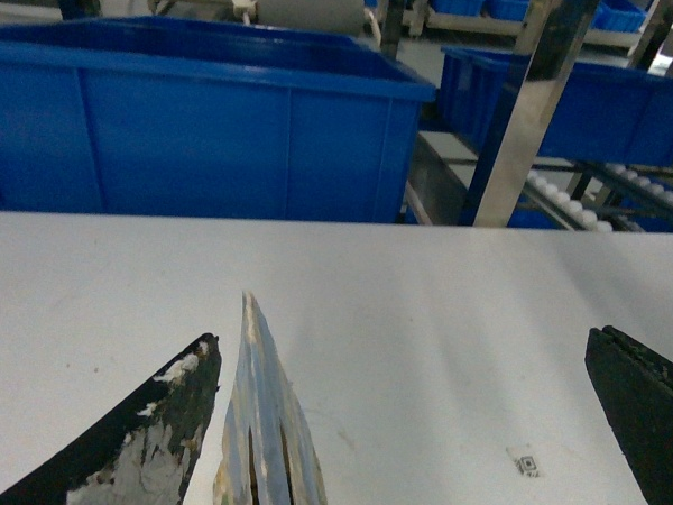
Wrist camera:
Q1. does the gripper's pointing line pass within 29 mm of the flower gift bag at <264, 427>
Write 1 for yes and 0 for no.
A1. 0

Q2. How far must the arm move sideways so the gripper is aligned with the sticker at <524, 460>?
A2. 89 mm to the right.

Q3. What is the vertical displacement of the sticker at <524, 460> from the gripper axis in the gripper's own frame?
A3. 189 mm down.

